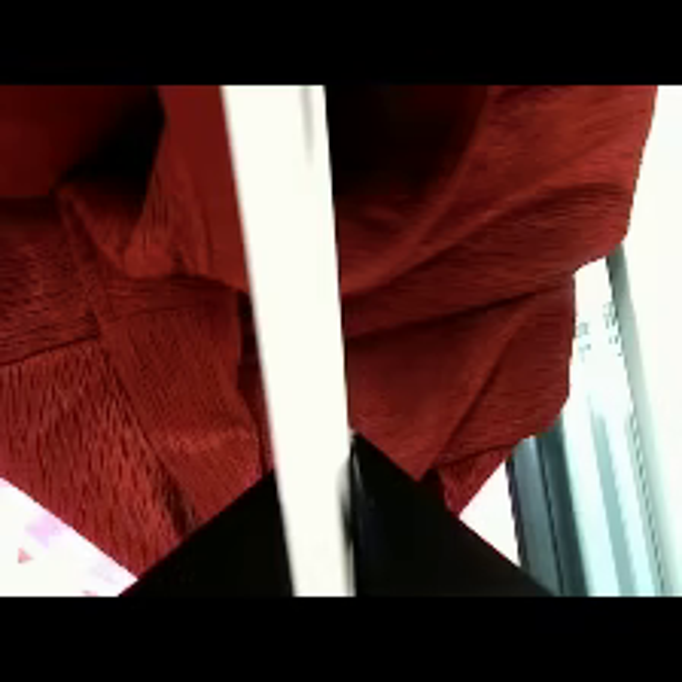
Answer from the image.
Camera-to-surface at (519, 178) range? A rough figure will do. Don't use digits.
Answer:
thirty-one centimetres
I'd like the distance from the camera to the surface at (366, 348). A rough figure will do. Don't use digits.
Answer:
thirty-two centimetres
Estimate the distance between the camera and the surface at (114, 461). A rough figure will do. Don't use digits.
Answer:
thirty centimetres
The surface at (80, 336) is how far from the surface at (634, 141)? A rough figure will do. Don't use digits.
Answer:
twenty-five centimetres
